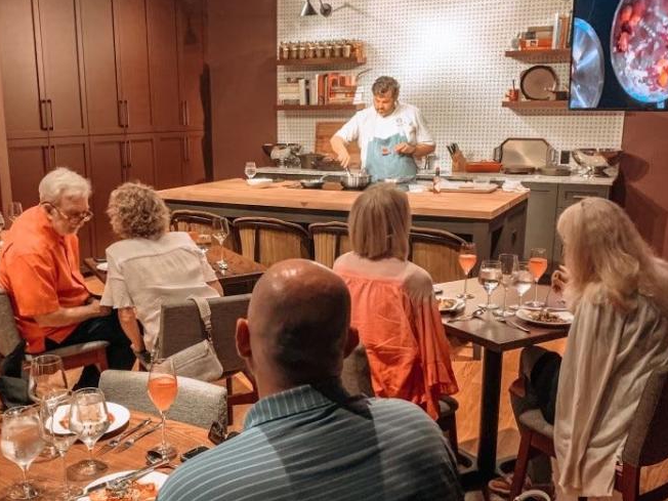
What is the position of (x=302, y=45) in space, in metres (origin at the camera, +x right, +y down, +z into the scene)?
(-0.34, -2.19, 8.20)

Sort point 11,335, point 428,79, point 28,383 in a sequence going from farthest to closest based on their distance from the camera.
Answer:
point 428,79
point 11,335
point 28,383

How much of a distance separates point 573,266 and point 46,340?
2.34 meters

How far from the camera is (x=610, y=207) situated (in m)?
2.61

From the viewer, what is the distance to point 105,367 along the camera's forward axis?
142 inches

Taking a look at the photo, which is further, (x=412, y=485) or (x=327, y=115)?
(x=327, y=115)

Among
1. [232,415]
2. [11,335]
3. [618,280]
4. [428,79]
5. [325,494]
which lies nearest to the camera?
[325,494]

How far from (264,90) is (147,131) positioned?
1517 mm

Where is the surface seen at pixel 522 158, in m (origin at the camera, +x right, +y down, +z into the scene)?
(1.82, -0.89, 7.53)

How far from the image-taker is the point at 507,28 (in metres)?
7.50

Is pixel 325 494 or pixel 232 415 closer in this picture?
pixel 325 494

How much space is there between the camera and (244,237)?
5.15 m

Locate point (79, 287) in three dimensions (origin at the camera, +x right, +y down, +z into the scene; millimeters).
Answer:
(-1215, 175, 3514)

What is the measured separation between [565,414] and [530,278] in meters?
0.78

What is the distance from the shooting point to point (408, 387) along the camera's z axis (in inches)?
112

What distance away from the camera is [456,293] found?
3529mm

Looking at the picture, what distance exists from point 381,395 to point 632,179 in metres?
5.14

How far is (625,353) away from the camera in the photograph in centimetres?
258

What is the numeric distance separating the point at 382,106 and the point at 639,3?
2.21 m

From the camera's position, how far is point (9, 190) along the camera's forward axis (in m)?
6.43

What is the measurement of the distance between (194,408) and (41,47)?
5.54 meters

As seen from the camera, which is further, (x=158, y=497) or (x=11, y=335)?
(x=11, y=335)

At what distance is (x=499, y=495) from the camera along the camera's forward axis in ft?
10.4
